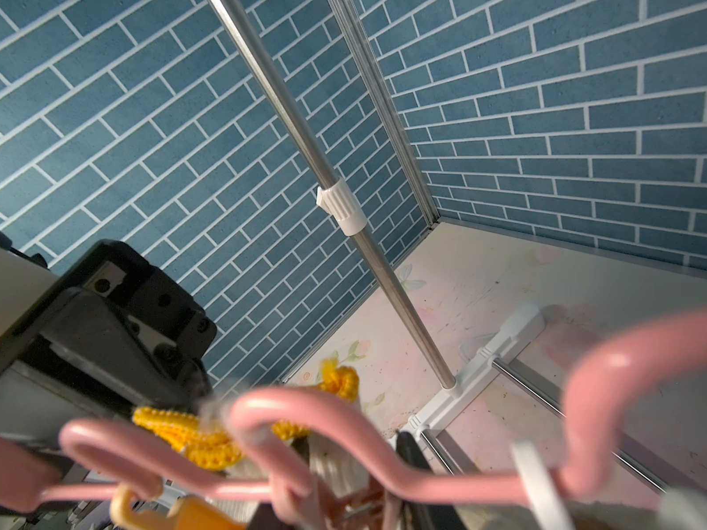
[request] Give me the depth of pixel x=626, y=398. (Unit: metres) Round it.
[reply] ~0.05 metres
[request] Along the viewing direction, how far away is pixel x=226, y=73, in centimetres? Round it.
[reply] ~58 centimetres
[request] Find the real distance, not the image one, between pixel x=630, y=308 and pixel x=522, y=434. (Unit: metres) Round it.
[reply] ~0.25 metres
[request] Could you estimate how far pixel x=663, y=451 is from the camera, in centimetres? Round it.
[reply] ~35 centimetres
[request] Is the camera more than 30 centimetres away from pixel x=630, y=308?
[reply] yes
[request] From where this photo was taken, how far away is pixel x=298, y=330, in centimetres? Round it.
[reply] ~81 centimetres
